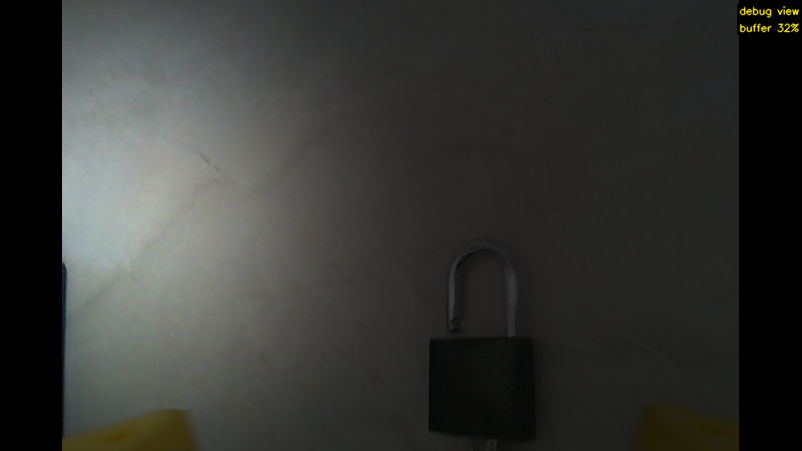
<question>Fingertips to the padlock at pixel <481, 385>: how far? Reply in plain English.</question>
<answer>The gap between the jaw tips and the padlock at pixel <481, 385> is about 5.1 cm.</answer>
